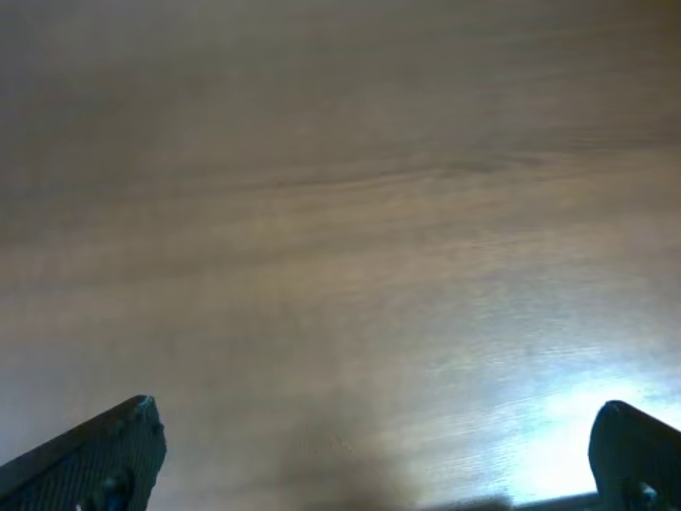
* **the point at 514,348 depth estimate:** 42.2cm
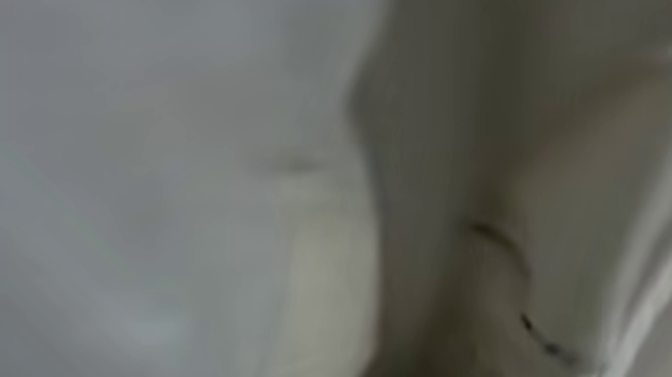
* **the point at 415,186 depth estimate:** 11.8cm
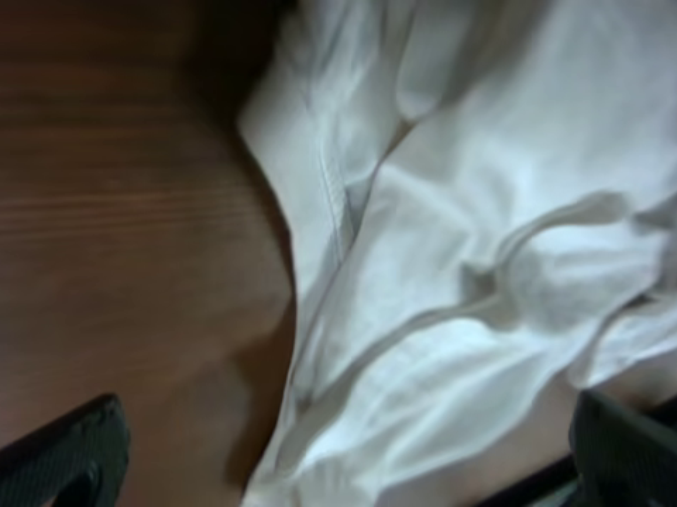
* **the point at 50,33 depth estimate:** 8.7cm
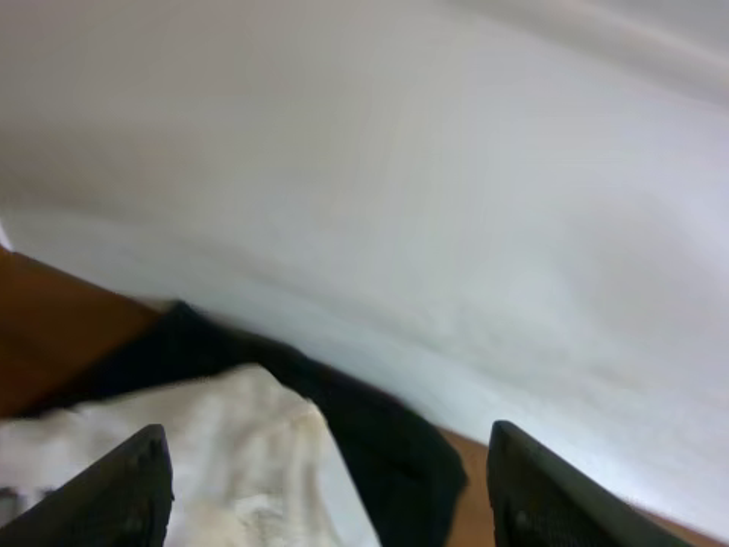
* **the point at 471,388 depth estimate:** 42.4cm
